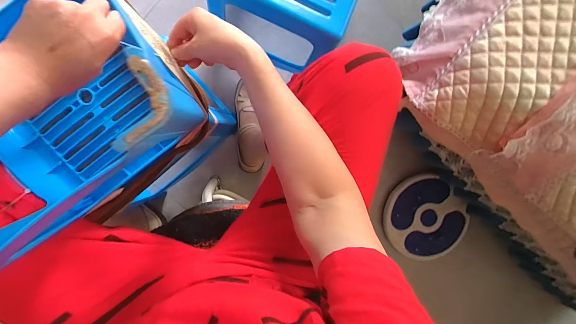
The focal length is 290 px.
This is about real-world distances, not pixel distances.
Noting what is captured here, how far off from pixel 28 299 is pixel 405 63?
0.680 meters

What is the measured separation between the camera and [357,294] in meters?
0.245

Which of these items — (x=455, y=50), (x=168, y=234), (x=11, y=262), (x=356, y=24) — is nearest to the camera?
(x=11, y=262)

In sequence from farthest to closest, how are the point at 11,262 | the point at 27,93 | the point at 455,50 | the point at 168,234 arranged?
the point at 168,234 → the point at 455,50 → the point at 11,262 → the point at 27,93

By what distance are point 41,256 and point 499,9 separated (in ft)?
2.439

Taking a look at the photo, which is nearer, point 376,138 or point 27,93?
point 27,93

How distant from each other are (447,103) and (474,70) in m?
0.058

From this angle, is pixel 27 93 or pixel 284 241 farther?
pixel 284 241

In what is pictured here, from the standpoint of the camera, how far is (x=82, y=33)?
28.9 centimetres

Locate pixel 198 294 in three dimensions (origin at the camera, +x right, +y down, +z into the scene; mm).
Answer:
(-108, 161, 355)

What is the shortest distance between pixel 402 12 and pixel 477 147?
495 millimetres

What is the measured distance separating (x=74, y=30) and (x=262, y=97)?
0.199 metres

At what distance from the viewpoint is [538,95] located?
0.433 meters

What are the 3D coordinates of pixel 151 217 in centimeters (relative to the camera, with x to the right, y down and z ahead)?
(-35.8, 14.7, 76.2)

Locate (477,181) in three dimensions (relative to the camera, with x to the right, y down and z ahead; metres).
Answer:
(0.423, 0.043, 0.651)

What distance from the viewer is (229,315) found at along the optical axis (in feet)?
0.974

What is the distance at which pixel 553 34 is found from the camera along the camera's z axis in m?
0.409

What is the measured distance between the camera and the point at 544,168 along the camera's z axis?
45.9 cm

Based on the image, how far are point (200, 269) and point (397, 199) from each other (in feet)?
2.146

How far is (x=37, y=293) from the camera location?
38.3 cm

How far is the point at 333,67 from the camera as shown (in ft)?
1.236

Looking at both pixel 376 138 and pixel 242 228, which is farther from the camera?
pixel 242 228

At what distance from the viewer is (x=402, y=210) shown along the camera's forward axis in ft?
2.890
